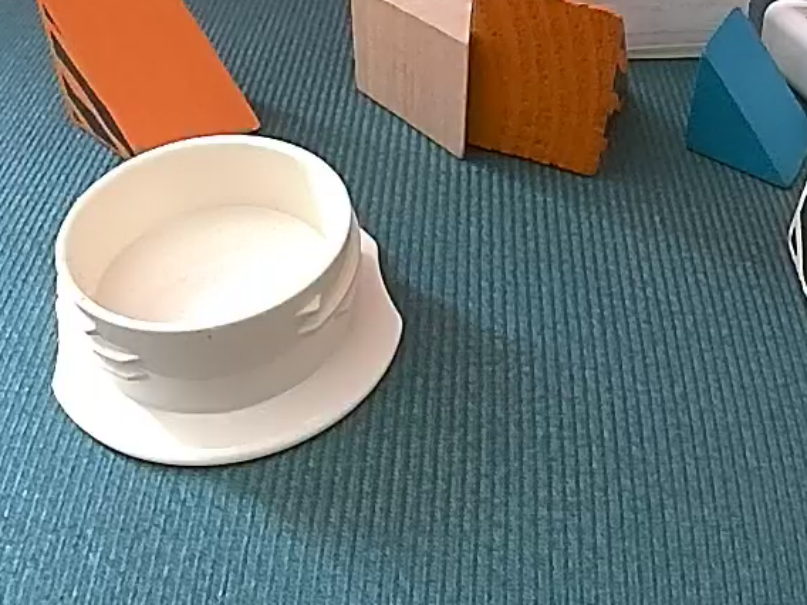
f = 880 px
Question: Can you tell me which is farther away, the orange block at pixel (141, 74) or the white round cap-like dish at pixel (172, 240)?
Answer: the orange block

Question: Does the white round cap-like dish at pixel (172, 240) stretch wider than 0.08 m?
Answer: no

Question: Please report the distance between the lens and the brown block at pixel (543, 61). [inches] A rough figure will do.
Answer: ~6 in

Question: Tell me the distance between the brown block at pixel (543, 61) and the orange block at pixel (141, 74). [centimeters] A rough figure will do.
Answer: ~9 cm

